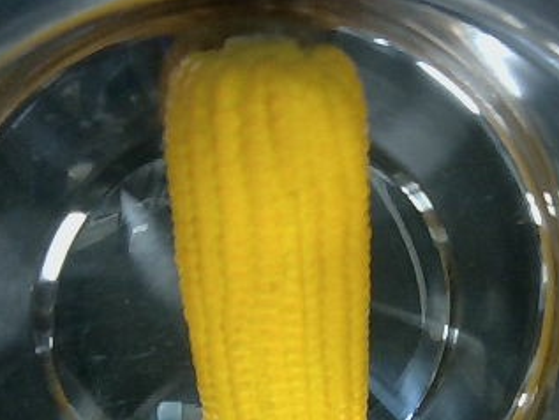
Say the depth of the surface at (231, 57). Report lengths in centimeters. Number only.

19.2

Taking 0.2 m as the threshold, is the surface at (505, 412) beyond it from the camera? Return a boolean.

True

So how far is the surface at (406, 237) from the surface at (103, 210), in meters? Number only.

0.101

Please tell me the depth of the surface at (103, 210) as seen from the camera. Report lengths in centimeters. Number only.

26.3

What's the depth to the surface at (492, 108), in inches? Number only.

9.4

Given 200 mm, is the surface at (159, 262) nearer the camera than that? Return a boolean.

False

